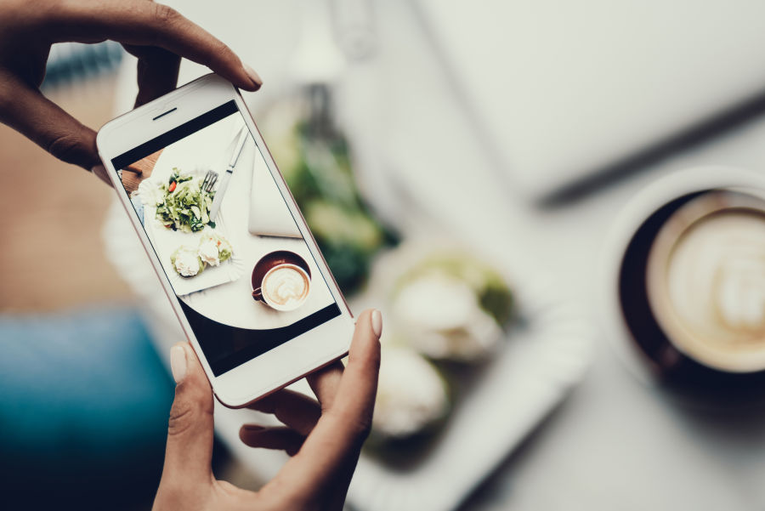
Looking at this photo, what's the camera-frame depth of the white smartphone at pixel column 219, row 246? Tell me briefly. Around 247 mm.
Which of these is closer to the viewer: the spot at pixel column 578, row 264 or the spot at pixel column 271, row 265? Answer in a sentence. The spot at pixel column 271, row 265 is nearer.
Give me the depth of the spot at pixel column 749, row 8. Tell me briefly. Roughly 291 mm from the viewpoint.
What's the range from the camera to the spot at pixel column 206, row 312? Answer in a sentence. That's 251 mm.
